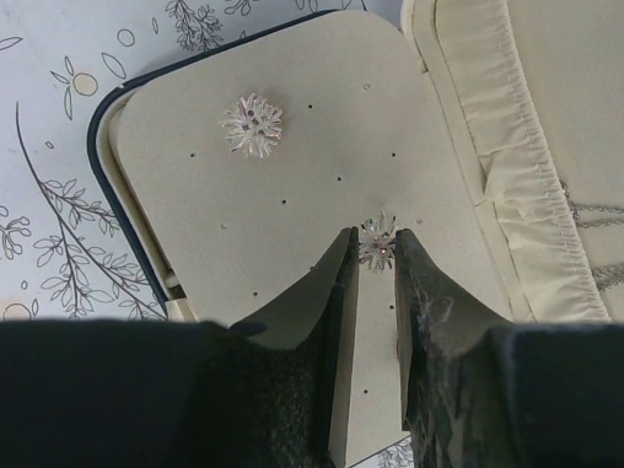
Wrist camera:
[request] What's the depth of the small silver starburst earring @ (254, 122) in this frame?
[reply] The depth is 0.155 metres.
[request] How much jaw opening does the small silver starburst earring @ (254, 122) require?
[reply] Just about 0.018 metres.
